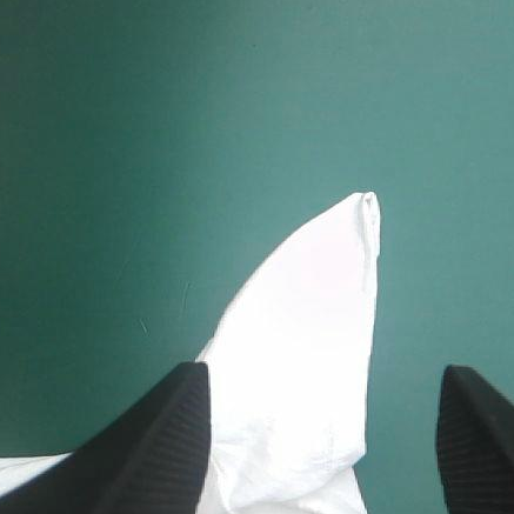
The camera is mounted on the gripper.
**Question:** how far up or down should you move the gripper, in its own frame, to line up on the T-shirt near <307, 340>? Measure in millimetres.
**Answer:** 101 mm down

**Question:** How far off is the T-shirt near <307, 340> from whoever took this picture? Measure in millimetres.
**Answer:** 352 mm

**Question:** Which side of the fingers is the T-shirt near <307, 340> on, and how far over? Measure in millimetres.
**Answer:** 9 mm left

